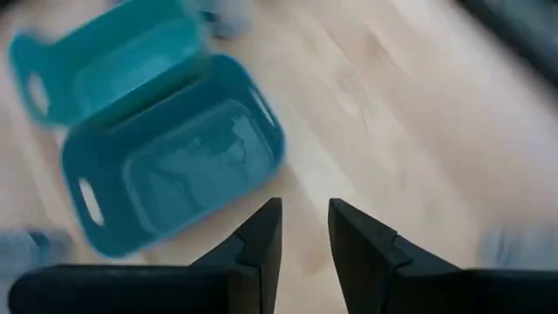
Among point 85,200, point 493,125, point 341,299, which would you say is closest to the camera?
point 85,200

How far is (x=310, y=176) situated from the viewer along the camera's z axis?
0.33 metres

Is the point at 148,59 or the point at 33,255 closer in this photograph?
the point at 33,255

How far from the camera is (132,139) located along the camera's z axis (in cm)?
33.1

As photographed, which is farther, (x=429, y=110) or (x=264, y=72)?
(x=264, y=72)

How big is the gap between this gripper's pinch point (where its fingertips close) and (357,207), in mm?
223

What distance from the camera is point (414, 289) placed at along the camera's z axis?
0.05 meters

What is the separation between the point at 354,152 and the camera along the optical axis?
330 millimetres

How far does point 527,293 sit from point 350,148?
0.30m

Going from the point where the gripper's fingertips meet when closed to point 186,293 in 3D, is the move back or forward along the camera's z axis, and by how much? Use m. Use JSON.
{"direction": "back", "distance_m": 0.074}

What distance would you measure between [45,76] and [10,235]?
19.0 cm

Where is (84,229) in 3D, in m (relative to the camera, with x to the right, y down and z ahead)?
(-0.176, 0.064, 0.251)

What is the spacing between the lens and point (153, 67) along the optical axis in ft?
1.25

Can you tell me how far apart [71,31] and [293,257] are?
14.98 inches

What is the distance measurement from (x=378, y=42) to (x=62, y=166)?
382mm

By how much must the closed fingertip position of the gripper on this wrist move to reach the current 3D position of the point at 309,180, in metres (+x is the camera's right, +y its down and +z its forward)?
(0.024, 0.006, 0.218)

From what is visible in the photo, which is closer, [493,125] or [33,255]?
[33,255]

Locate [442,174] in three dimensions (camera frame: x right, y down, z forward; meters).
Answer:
(0.183, 0.017, 0.315)

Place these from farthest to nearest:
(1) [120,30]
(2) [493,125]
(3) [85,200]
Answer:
(1) [120,30]
(2) [493,125]
(3) [85,200]

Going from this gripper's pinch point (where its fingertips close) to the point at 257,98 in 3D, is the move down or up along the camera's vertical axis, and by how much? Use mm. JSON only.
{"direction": "up", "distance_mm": 80}

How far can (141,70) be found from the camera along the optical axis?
1.248ft

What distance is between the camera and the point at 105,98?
0.38 meters

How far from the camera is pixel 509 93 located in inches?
12.96

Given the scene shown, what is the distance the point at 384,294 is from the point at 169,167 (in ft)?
1.06

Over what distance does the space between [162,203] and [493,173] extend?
14.87 inches

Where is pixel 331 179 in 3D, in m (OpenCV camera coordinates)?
(0.060, 0.023, 0.325)

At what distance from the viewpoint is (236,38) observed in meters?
0.38
